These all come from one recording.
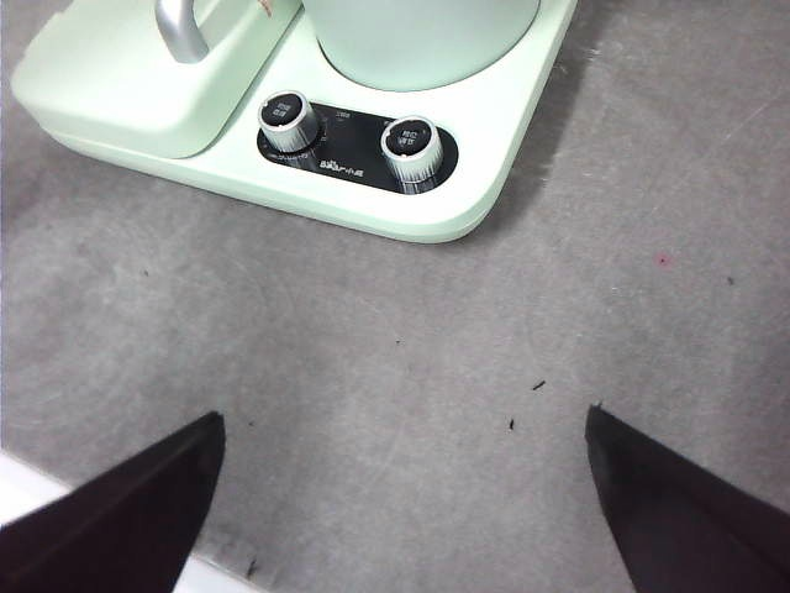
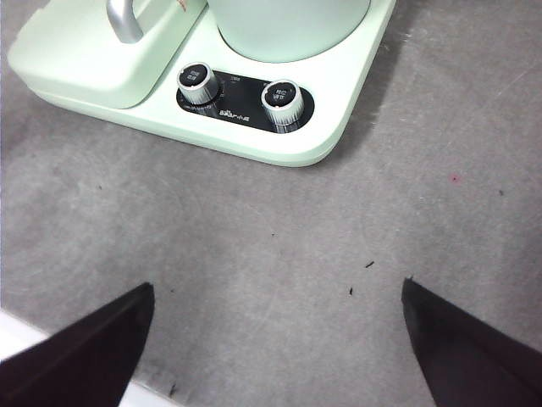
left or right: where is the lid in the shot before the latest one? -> Left.
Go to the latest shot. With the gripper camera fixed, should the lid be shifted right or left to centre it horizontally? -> Right.
